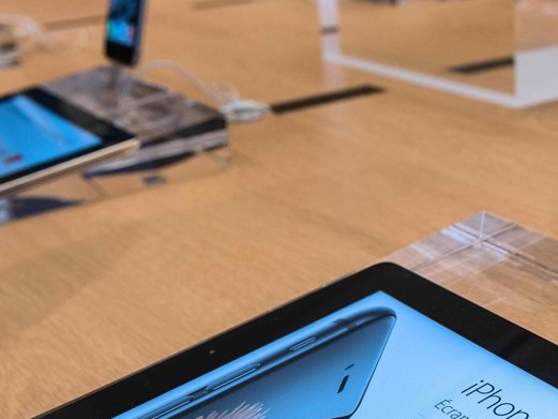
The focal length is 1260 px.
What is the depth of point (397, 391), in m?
0.477
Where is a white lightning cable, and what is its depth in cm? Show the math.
Pixel: (215, 94)
Opposite edges: (146, 62), (265, 116)
Span in the image = sqrt((265 - 146)^2 + (116 - 62)^2) = 131 px
Real span: about 9.4 cm
Distance = focal length * real span / span in the image = 1260 * 9.4 / 131 = 90.4 cm
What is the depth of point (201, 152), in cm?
79.6
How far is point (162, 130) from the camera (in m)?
0.789
